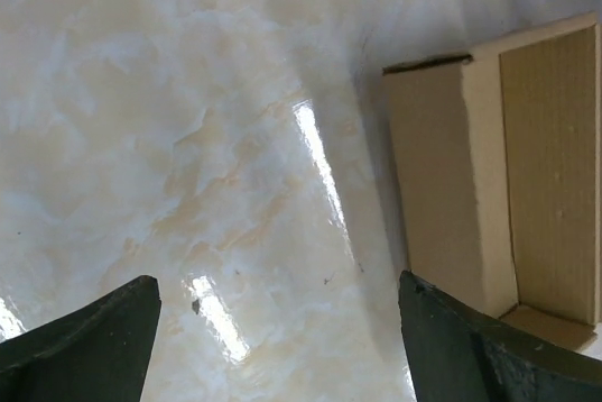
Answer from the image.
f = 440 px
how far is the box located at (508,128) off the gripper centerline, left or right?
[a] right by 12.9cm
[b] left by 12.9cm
[a] right by 12.9cm

